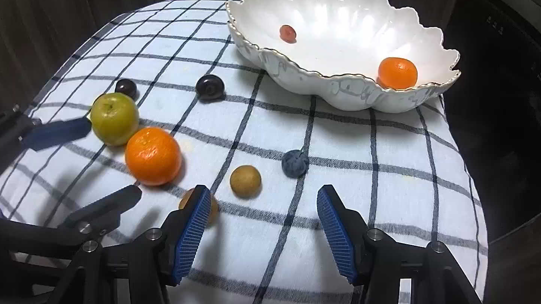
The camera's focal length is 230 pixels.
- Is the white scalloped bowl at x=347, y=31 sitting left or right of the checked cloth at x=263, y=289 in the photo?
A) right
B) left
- A
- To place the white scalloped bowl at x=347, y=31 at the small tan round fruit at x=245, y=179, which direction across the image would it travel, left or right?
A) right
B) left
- B
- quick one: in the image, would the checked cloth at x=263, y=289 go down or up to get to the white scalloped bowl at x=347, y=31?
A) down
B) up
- B
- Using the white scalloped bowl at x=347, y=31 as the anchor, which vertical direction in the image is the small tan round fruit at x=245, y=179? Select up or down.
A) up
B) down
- B
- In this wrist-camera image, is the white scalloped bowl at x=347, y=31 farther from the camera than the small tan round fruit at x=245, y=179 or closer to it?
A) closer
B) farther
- B
